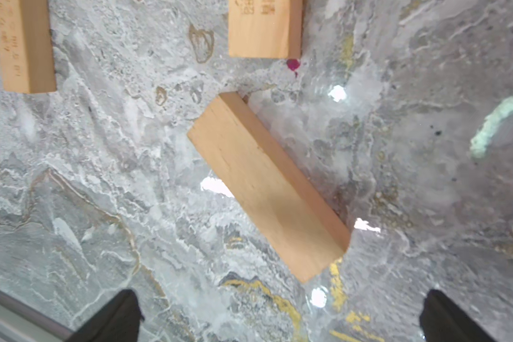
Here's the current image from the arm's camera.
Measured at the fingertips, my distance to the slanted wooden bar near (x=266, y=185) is 0.042 meters.
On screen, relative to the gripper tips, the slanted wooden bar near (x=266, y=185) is higher.
